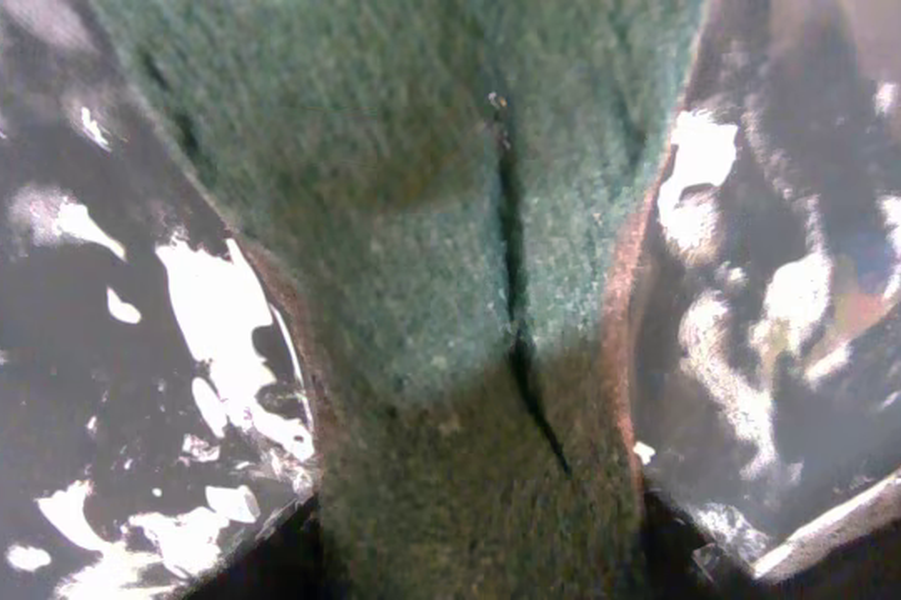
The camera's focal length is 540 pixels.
Question: i need the depth for the dark grey coarse scouring cloth at (x=437, y=219)
In centimetres, please. Number only.
Answer: 6.3

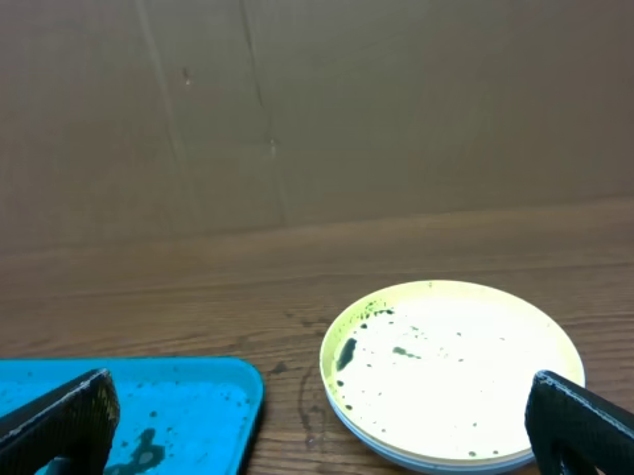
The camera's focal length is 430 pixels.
Question: i need the depth for the plate at (x=436, y=348)
In centimetres, please. Number only.
Answer: 34.3

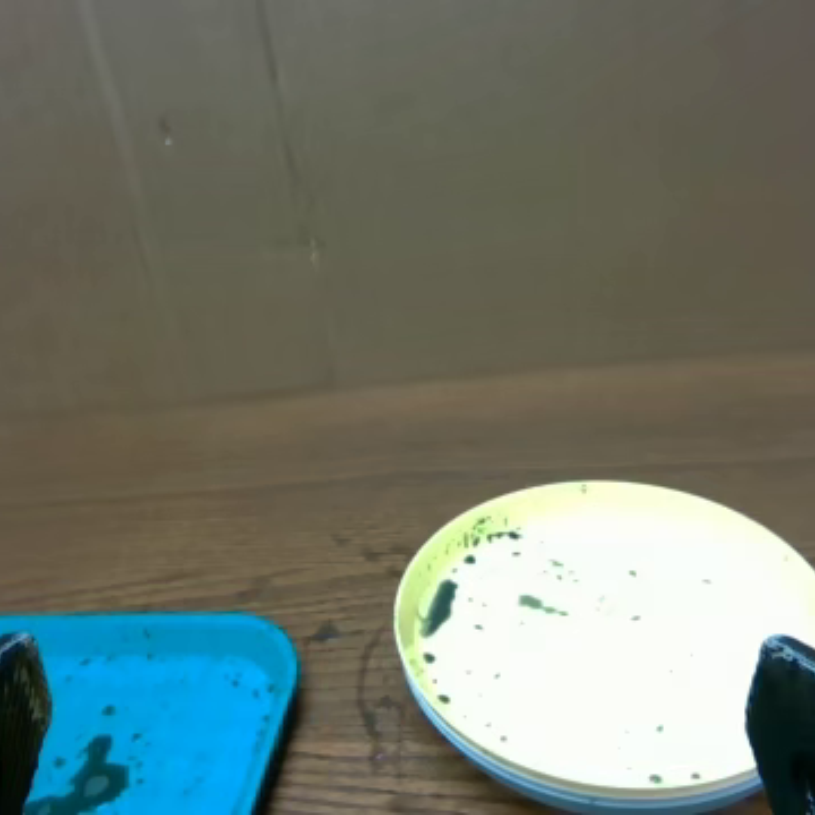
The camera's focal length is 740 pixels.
Question: i need the depth for the turquoise tray at (x=170, y=682)
In centimetres, please. Number only.
Answer: 35.3

